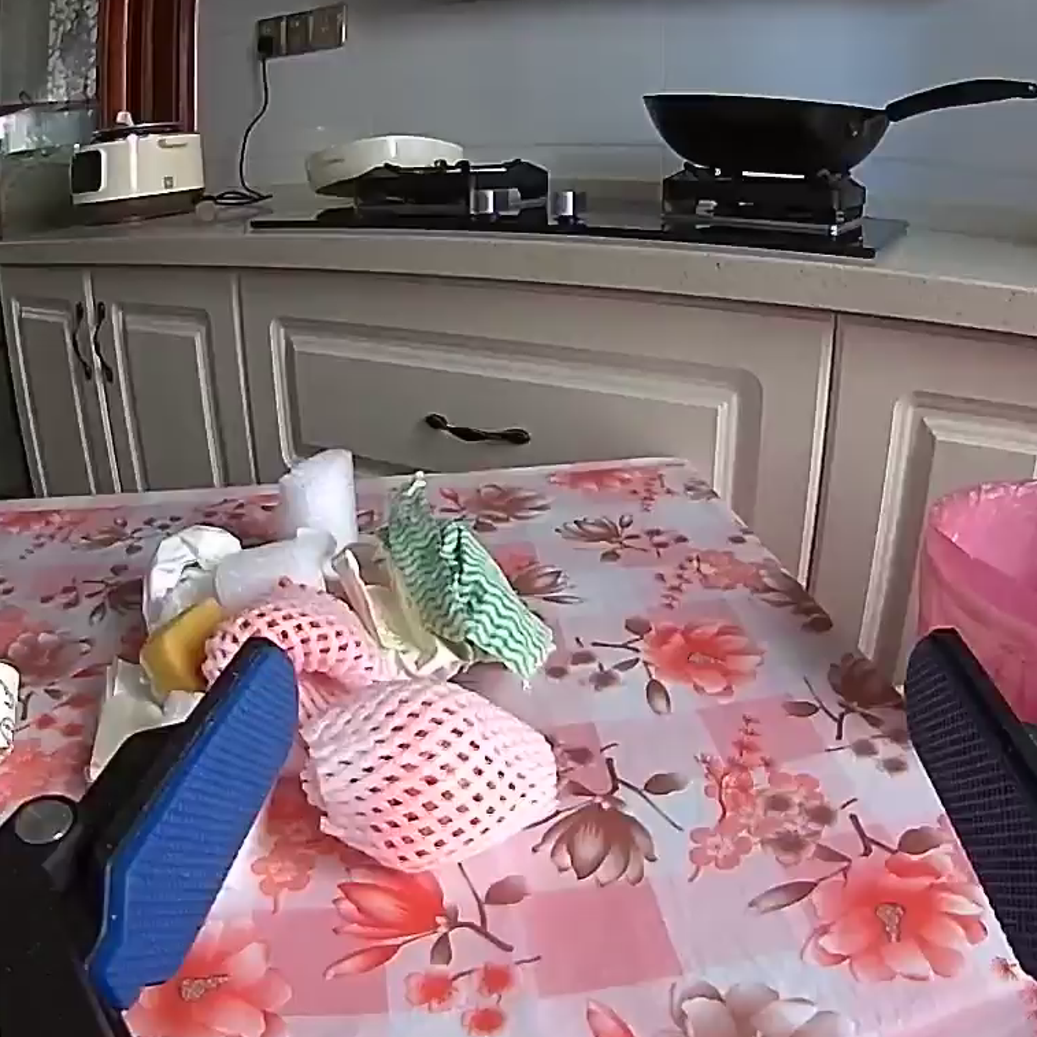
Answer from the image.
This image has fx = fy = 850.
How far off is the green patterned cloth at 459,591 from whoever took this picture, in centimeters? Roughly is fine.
Approximately 43 centimeters.

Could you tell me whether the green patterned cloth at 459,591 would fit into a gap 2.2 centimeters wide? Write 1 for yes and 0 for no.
0

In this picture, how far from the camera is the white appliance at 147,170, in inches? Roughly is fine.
Approximately 56 inches.

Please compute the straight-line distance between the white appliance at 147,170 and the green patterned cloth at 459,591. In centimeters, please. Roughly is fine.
Approximately 140 centimeters.

